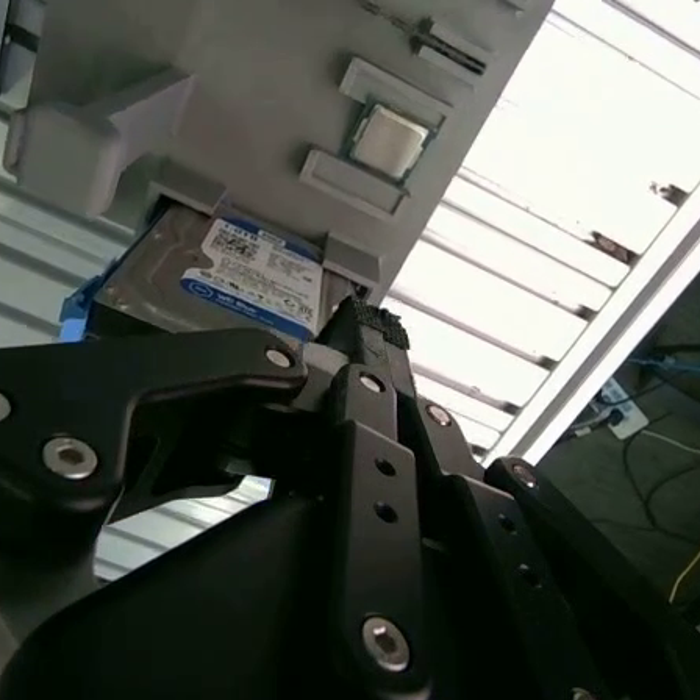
required jaw opening for the square silver processor chip:
0.034 metres
the square silver processor chip depth from viewpoint:
0.315 metres
